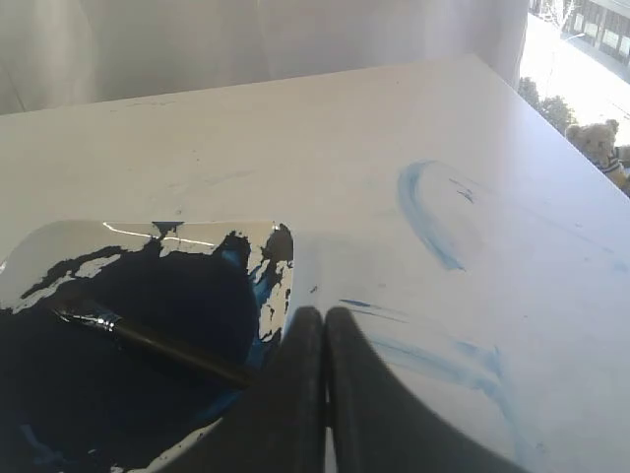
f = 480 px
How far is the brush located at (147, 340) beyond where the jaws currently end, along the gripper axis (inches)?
6.5 in

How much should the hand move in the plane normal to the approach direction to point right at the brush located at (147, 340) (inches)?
left: 4.2 in; down: 4.3 in

